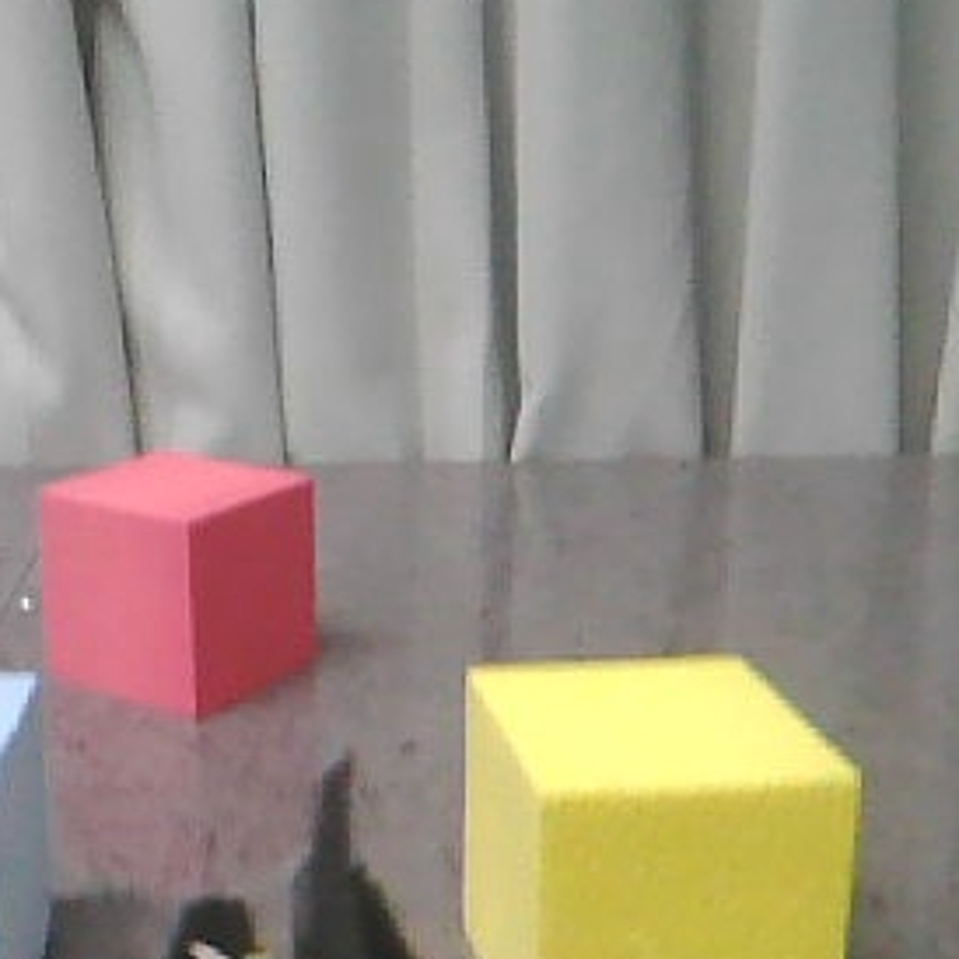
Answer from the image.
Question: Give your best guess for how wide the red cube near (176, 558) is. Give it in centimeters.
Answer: ~8.2cm.

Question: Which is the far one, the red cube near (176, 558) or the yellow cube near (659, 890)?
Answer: The red cube.

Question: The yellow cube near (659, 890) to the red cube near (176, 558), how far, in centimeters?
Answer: ~20.5cm.

